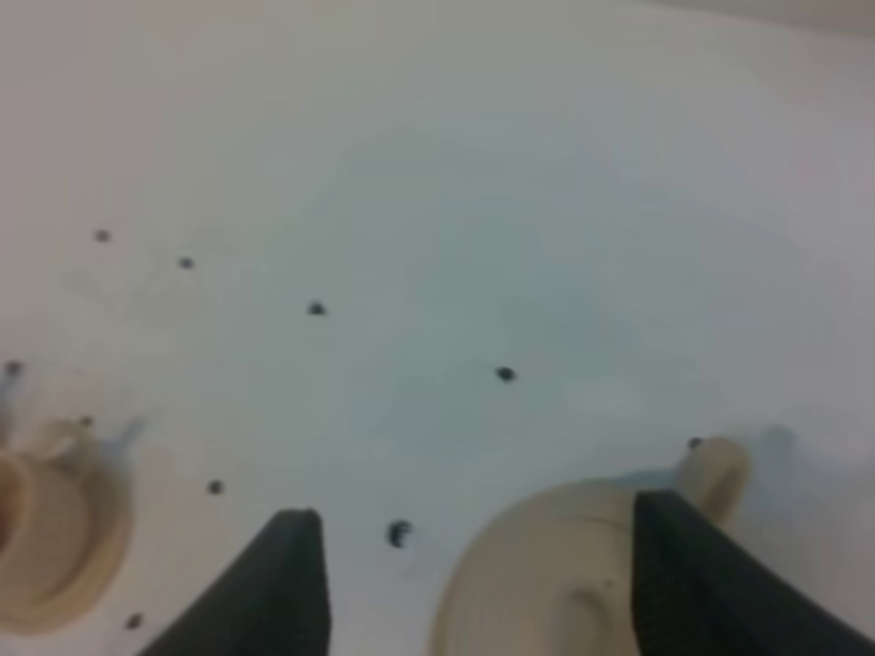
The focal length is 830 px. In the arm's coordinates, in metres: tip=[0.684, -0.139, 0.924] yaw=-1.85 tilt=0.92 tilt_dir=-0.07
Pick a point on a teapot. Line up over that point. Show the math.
Teapot: at (547, 586)
Where the gripper would land: (547, 640)
Error right in the picture ≈ 0.001 m
Error up in the picture ≈ 0.013 m
Picture right, in the arm's axes = (cos(yaw), sin(yaw)) = (cos(-1.85), sin(-1.85)) = (-0.276, -0.961)
Picture up, in the arm's axes = (-sin(yaw), cos(yaw)) = (0.961, -0.276)
Move = error right × picture right + error up × picture up = 0.001 × (-0.276, -0.961) + 0.013 × (0.961, -0.276) = (0.012, -0.005) m
Target = tip + move = (0.684, -0.139) + (0.012, -0.005) = (0.696, -0.144) m
Distance to move = √(0.012² + (-0.005)²) = 0.013 m
Lined up already (within 0.02 m)? 0.013 < 0.02, so yes
